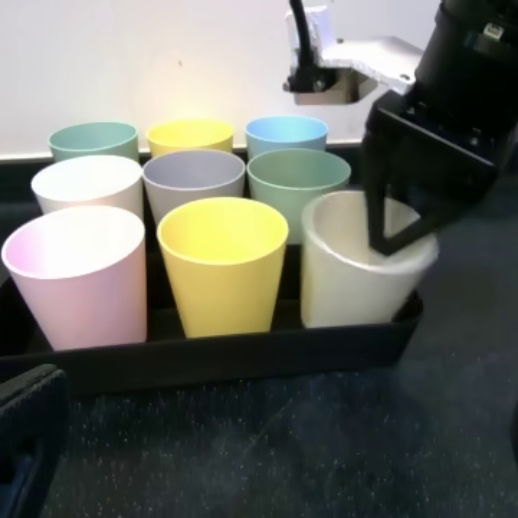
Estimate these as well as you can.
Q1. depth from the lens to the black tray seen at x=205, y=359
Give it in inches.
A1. About 10.6 inches

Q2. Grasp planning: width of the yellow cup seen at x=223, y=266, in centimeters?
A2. About 6.4 centimeters

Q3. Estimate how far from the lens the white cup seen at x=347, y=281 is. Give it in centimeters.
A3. About 26.1 centimeters

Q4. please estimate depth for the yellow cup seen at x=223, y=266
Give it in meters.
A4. About 0.242 meters

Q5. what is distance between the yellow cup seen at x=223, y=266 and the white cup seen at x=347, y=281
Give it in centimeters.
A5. About 7.1 centimeters

